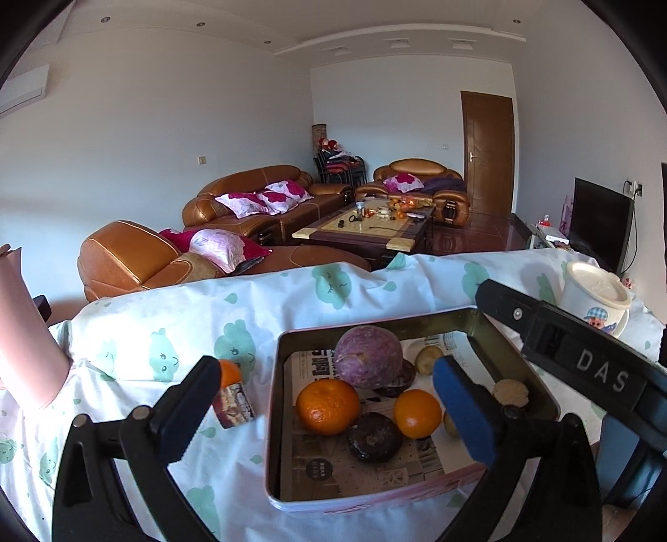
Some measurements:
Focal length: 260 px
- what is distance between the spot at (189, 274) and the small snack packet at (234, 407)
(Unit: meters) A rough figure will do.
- About 0.92 meters
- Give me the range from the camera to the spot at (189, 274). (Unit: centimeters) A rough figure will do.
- About 94 centimeters
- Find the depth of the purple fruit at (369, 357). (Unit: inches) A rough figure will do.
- About 7 inches
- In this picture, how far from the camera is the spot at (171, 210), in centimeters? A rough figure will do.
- About 215 centimeters
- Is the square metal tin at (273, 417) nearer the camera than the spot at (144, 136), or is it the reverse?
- The square metal tin at (273, 417)
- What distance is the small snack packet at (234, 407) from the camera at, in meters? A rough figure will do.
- About 0.17 meters
